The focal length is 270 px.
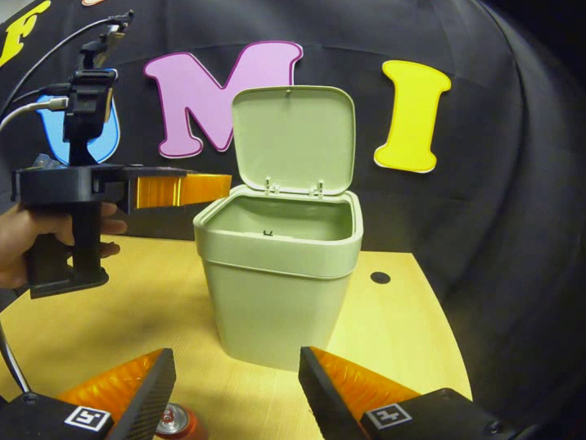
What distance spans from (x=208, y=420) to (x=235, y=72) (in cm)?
70.6

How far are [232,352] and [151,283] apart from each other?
327mm

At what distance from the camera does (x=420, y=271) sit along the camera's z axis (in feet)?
2.152

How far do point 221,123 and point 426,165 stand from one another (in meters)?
0.477

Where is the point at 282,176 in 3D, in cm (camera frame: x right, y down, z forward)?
(-1.5, -8.2, 43.5)

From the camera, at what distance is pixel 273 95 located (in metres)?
0.363

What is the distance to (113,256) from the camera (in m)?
0.672

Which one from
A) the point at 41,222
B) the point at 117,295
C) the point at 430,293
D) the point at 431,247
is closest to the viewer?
the point at 41,222

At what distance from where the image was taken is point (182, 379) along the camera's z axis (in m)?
0.321

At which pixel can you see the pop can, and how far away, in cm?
(180, 423), 18.1 cm

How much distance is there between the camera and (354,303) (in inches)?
21.10

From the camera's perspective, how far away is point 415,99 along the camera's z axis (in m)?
0.462

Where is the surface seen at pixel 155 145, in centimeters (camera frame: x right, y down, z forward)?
(-32.1, -21.6, 55.2)

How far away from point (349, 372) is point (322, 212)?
356mm

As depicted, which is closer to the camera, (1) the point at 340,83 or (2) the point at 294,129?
(2) the point at 294,129

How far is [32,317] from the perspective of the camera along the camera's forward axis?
0.352 meters

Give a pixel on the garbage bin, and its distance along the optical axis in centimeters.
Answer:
(281,267), 27.3 centimeters

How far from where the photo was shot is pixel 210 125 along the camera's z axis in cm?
52.7

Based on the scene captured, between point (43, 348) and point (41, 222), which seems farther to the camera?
point (43, 348)

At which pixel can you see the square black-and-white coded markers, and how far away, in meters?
(86, 418), 0.040 meters
